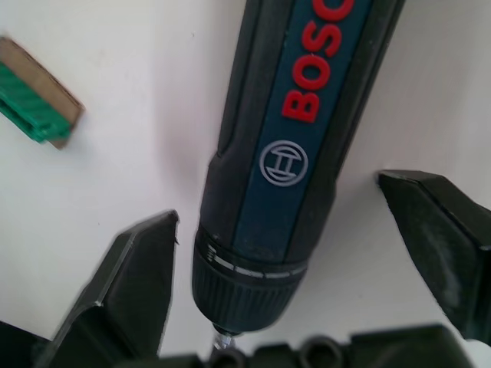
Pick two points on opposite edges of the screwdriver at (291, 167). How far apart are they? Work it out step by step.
True span ≈ 3.3 cm
Edge pixels: (218, 142), (334, 183)
Apparent span = √((334 − 218)² + (183 − 142)²) = 123 px
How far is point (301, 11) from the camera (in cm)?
6.0
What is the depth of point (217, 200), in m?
0.084
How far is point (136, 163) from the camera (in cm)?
11.5
